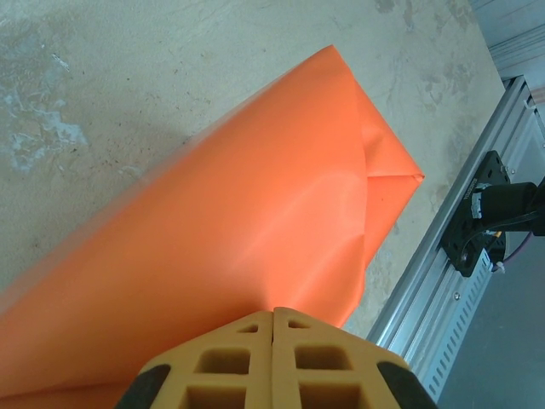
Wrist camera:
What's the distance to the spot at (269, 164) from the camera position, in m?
About 0.098 meters
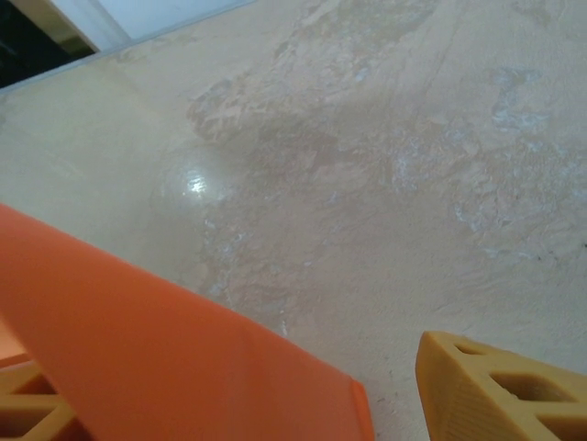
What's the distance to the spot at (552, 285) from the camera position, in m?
About 0.195 meters
